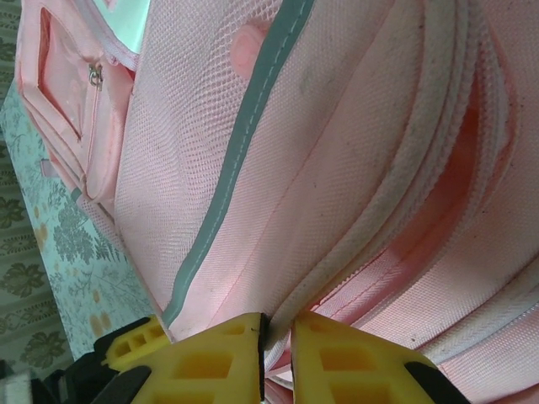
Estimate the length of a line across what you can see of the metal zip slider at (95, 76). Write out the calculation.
Physical span ≈ 1.3 cm
Opposite edges: (95, 64), (95, 86)
Span in the image = 86 - 64 = 22 px
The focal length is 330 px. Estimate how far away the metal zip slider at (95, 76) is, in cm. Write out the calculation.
Depth = focal length · physical span / span in the image = 330 · 1.3 / 22 = 19.5 cm
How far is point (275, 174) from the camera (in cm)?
11.3
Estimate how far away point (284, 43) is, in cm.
9.9
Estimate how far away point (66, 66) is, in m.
0.244
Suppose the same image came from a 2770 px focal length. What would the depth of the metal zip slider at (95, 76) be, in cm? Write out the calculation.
Depth = focal length · physical span / span in the image = 2770 · 1.3 / 22 = 163.7 cm
